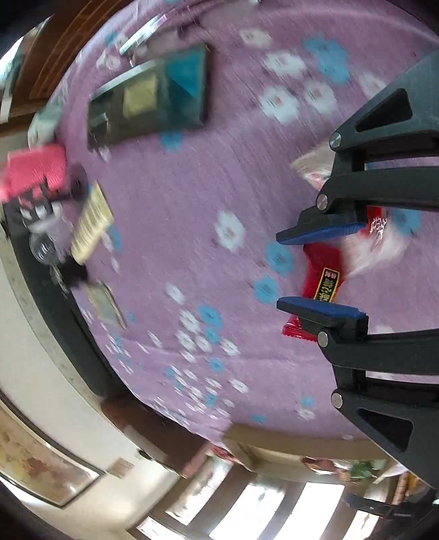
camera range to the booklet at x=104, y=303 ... 321 mm
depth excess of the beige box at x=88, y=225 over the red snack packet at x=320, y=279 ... 107 mm
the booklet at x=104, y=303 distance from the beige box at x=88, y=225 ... 160 mm
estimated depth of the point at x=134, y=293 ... 252 mm
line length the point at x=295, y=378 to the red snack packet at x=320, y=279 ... 127 mm
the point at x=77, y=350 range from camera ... 1065 mm
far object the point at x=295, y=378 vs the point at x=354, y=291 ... the point at x=295, y=378
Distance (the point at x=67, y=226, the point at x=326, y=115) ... 403 mm
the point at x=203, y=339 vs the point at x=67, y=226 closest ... the point at x=203, y=339
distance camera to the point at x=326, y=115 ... 84 mm
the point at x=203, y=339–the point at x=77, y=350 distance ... 1398 mm
